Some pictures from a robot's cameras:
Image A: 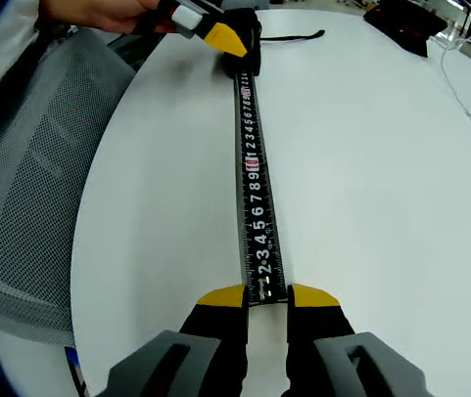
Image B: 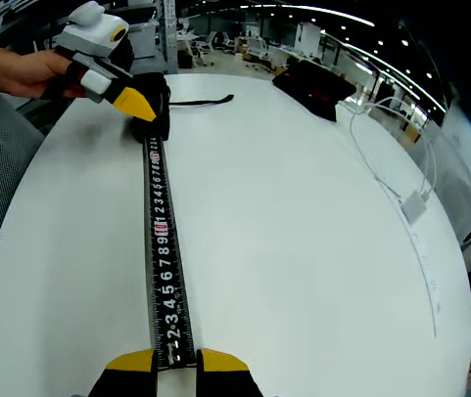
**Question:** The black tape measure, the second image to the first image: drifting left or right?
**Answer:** right

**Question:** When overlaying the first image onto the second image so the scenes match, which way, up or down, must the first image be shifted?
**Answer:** down

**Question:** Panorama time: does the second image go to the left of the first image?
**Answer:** no

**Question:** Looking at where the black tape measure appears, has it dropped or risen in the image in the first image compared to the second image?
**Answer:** risen

